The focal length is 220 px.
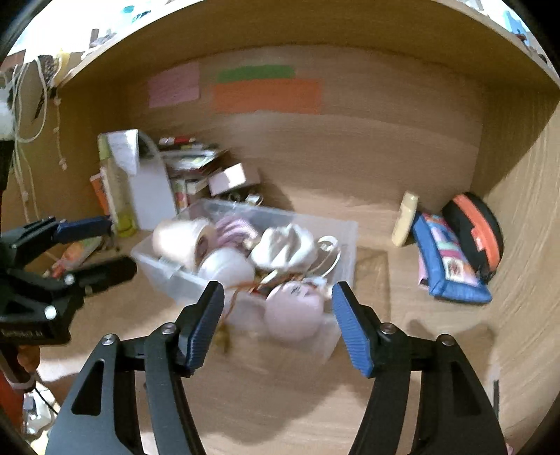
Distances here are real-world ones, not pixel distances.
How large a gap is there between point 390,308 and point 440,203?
242mm

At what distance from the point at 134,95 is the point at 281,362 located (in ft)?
1.991

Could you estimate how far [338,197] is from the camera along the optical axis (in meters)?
0.389

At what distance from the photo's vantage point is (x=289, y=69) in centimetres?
28.6

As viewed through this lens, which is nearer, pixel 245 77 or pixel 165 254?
pixel 165 254

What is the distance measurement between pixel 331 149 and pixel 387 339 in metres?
0.339

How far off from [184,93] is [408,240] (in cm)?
54.0

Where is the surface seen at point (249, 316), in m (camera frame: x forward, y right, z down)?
(0.197, -0.027, 0.082)

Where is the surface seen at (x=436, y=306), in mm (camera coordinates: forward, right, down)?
(234, 228, 105)

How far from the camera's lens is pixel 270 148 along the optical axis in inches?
14.73

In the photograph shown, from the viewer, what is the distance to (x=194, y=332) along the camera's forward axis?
7.2 cm

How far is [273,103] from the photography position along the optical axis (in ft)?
1.074

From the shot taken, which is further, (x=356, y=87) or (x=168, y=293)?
(x=356, y=87)

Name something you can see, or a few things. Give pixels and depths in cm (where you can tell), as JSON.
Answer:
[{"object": "clear bin", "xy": [343, 230]}, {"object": "shelf", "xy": [315, 21]}, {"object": "wooden alcove", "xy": [385, 147], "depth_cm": 31.5}, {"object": "pink note", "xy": [173, 84], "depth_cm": 33.7}, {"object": "green strip", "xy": [256, 73], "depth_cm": 30.1}, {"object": "orange sheet", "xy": [267, 95], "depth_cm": 32.1}]

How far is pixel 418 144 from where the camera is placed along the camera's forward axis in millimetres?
291

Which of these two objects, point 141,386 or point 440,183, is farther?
point 440,183

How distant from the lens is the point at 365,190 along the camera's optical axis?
36.7 centimetres

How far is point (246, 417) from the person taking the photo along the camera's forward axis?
5.51 inches
